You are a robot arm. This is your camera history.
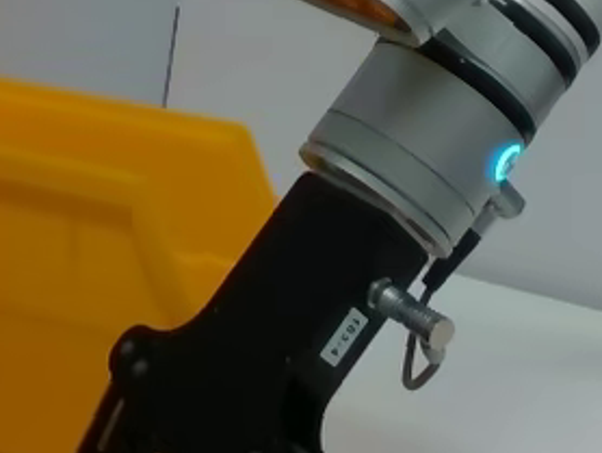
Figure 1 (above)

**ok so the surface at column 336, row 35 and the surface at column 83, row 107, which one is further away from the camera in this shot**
the surface at column 336, row 35

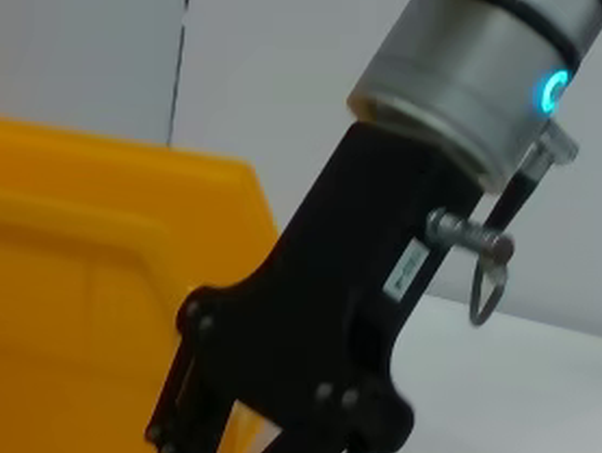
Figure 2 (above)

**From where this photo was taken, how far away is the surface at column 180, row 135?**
36.8 inches

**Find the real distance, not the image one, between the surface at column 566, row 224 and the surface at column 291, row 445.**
20.8 inches

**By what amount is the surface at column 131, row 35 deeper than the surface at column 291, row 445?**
19.5 inches

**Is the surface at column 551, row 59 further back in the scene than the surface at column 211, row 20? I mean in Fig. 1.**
no

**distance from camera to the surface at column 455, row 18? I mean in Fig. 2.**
14.6 inches

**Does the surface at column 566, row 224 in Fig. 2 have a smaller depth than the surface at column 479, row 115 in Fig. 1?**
no

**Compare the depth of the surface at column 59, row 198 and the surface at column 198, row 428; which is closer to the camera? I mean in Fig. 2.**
the surface at column 198, row 428

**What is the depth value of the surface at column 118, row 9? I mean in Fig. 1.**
32.9 inches

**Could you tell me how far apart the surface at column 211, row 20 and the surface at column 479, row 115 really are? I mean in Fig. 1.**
21.8 inches

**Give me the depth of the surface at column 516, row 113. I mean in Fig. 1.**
14.8 inches

